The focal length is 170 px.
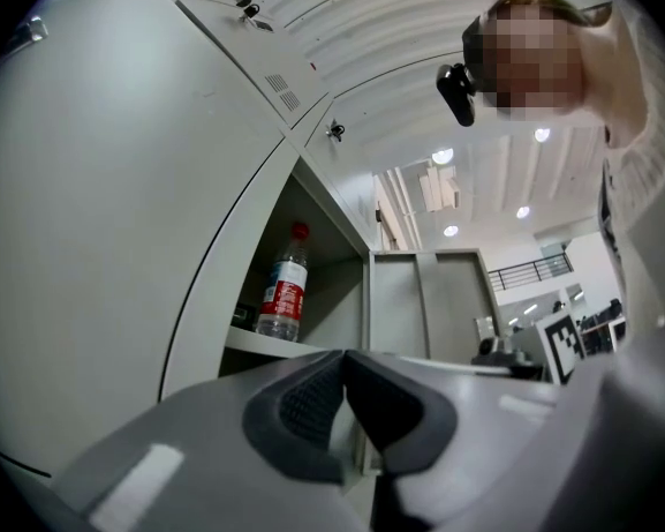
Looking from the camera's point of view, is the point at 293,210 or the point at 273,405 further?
the point at 293,210

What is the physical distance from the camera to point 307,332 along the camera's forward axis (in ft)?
1.375

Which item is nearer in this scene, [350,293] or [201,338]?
[201,338]

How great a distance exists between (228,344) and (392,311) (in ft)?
0.887

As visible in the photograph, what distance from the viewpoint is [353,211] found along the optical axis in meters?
0.329

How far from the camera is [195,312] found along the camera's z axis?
0.265ft

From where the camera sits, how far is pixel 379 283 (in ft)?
1.135

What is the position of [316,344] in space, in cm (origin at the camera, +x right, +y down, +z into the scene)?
(-3.9, 18.5, 39.0)

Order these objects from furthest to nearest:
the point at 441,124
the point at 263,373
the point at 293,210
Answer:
the point at 441,124 > the point at 293,210 > the point at 263,373

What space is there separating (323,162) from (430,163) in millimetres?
4742

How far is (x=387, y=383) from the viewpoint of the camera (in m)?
0.069

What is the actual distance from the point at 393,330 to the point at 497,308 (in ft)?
0.687

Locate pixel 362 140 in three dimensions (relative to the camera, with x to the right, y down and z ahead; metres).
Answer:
(0.249, -1.074, 1.280)

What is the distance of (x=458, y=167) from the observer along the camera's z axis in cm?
297.8

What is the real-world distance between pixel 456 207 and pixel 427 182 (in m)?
0.983

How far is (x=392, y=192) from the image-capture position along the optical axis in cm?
419.3

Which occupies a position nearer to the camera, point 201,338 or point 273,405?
point 273,405

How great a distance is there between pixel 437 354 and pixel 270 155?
0.364 metres

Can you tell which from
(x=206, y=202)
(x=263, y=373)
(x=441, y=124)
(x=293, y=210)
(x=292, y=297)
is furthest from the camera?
(x=441, y=124)

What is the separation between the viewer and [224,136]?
10.9 cm

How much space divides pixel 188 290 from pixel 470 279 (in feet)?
1.395

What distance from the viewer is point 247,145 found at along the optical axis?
0.425ft

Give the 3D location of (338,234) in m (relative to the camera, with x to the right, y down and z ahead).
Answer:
(0.012, -0.063, 0.346)
